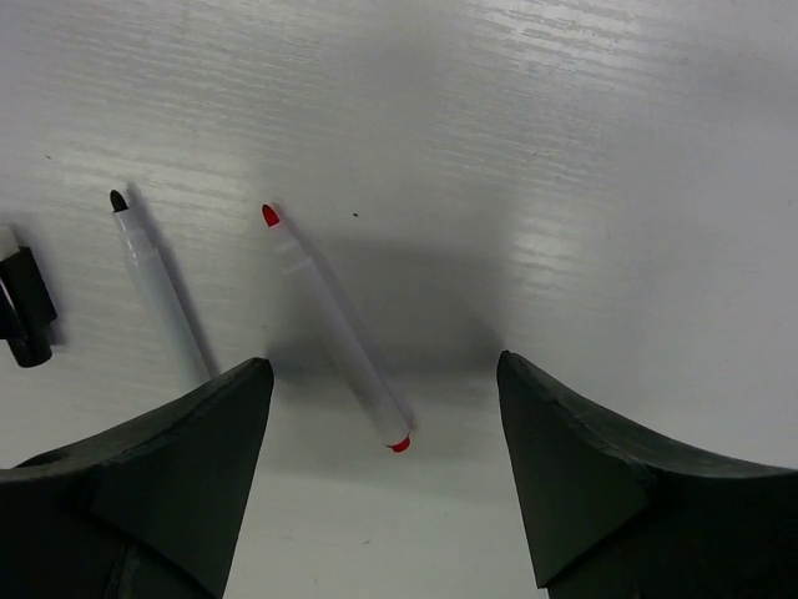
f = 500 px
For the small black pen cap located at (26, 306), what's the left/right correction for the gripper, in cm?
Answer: Left by 9.8 cm.
